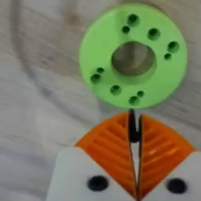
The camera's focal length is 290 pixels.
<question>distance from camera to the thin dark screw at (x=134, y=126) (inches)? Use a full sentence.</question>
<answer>The distance between the lens and the thin dark screw at (x=134, y=126) is 7.2 inches.</answer>
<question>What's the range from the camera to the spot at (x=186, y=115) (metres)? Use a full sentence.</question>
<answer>The spot at (x=186, y=115) has a depth from the camera of 0.277 metres.</answer>
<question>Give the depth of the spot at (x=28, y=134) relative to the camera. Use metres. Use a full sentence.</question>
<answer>From the viewpoint of this photo, the spot at (x=28, y=134) is 0.298 metres away.</answer>
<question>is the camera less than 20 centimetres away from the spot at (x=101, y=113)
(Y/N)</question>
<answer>N</answer>
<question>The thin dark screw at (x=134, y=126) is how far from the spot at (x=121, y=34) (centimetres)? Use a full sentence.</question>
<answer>The 3D distance between the spot at (x=121, y=34) and the thin dark screw at (x=134, y=126) comes to 7.8 centimetres.</answer>
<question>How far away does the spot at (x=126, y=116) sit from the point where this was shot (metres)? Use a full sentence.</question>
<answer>Measured from the camera, the spot at (x=126, y=116) is 0.183 metres away.</answer>
